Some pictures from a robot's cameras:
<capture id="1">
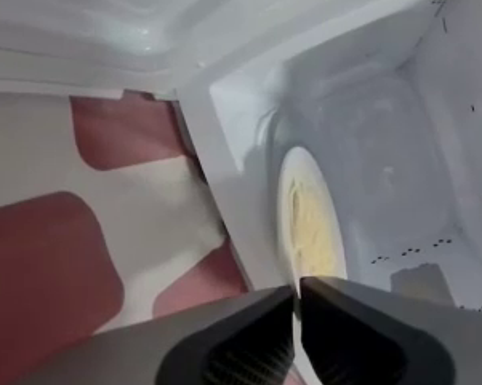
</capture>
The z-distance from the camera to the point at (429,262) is 275 millimeters.
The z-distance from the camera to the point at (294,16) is 104 millimeters.
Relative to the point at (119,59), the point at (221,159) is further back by 57 millimeters.
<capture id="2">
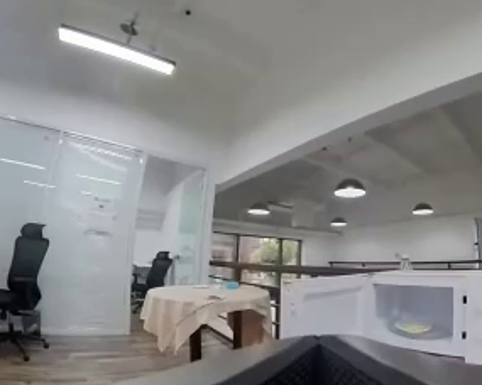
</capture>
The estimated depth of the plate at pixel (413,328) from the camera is 648 millimeters.
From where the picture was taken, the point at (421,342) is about 549 millimeters away.
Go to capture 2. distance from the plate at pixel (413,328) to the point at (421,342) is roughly 108 millimeters
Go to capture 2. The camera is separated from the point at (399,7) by 1551 millimeters.
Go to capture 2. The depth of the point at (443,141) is 3084 millimeters.
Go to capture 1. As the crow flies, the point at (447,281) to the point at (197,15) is 354 millimeters.
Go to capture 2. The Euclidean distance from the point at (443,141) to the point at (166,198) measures 4443 millimeters.
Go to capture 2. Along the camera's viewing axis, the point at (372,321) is 739 millimeters out.
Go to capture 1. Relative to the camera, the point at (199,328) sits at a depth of 77 millimeters.
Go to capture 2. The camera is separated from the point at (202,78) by 3380 millimeters.
